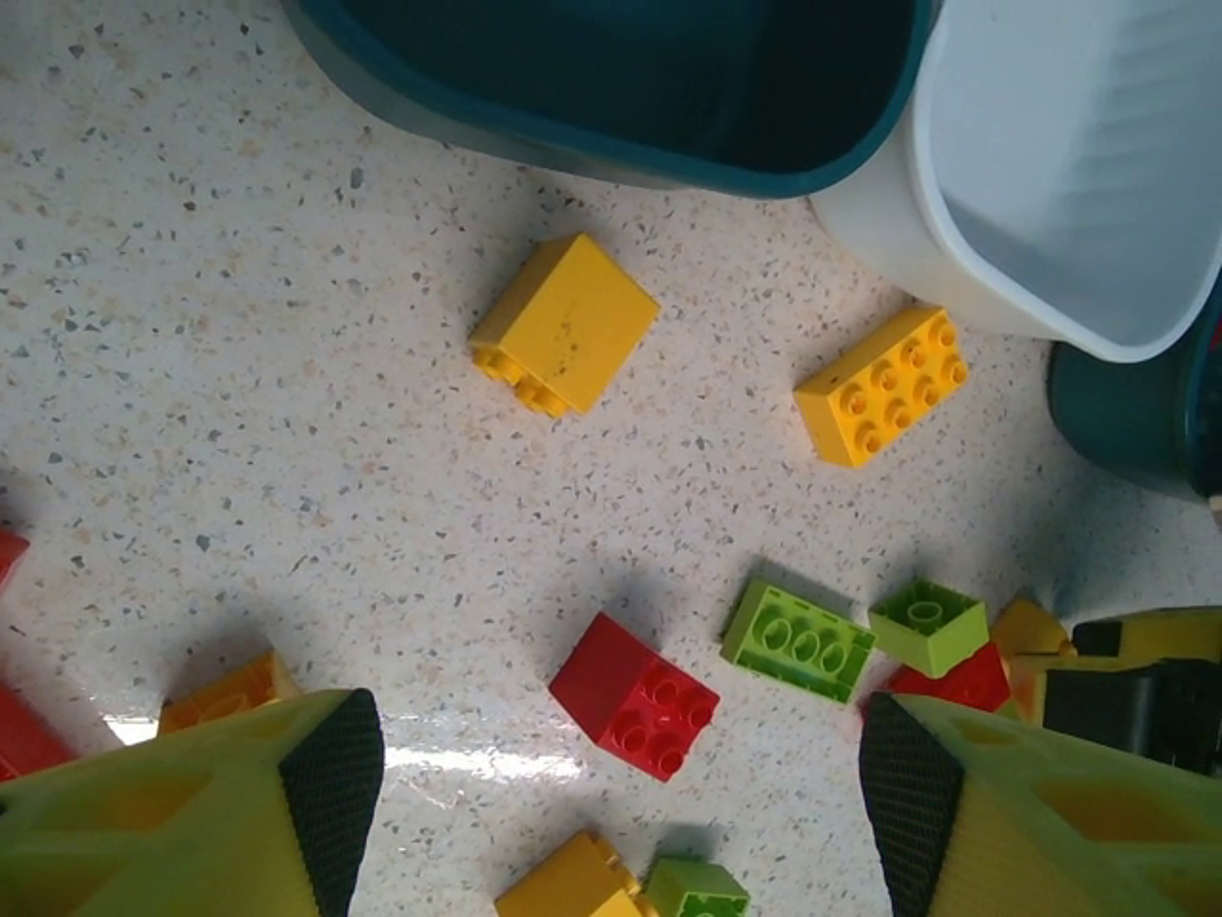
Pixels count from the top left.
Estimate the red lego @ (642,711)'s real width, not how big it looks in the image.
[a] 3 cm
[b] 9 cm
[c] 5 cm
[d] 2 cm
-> a
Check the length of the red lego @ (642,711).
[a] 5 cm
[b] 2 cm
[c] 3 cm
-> a
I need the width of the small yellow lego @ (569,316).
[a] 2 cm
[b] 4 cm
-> b
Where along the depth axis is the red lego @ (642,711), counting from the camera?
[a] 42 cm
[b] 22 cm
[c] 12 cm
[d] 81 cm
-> b
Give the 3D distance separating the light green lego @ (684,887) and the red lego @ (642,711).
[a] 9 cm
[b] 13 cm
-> a
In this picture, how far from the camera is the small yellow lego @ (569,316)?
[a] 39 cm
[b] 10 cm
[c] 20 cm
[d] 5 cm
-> c
